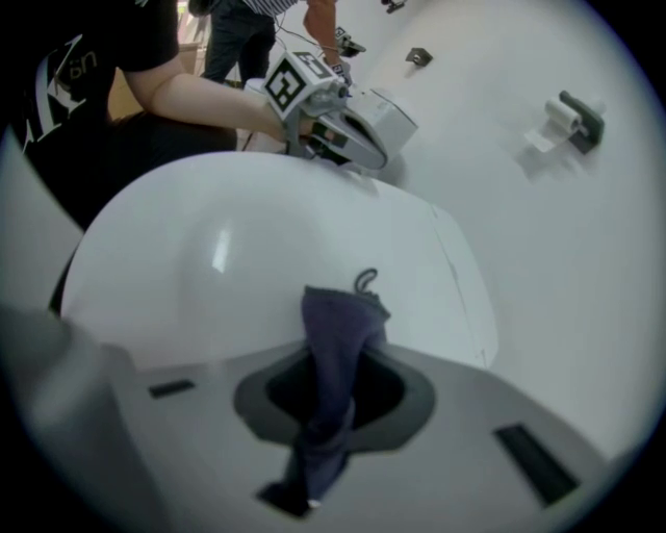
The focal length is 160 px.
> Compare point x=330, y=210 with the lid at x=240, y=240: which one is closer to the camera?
It looks like the lid at x=240, y=240 is nearer.
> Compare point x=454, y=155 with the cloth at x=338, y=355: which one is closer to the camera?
It looks like the cloth at x=338, y=355 is nearer.
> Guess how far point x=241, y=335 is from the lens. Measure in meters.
The camera is 0.091 meters from point x=241, y=335.
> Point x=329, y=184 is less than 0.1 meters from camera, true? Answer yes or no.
no
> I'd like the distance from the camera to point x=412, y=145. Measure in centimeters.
It's 71.2 centimeters away.
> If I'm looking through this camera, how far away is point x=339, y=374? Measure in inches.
Point x=339, y=374 sits about 3.0 inches away.
